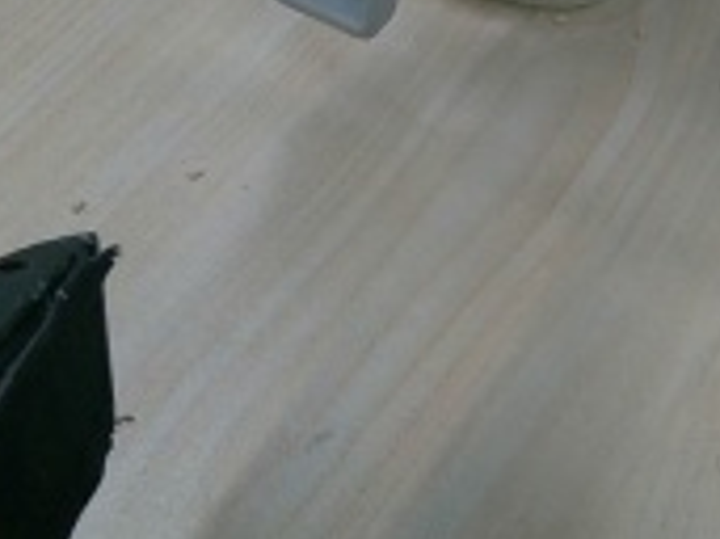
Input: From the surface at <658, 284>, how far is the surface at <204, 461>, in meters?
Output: 0.075
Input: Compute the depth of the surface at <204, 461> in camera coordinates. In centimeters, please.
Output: 13.1
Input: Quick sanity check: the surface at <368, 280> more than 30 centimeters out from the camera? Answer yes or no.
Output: No
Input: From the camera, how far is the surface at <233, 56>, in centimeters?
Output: 16.8
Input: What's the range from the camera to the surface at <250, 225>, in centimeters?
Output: 15.0
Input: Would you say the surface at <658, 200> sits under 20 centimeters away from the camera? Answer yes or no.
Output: Yes
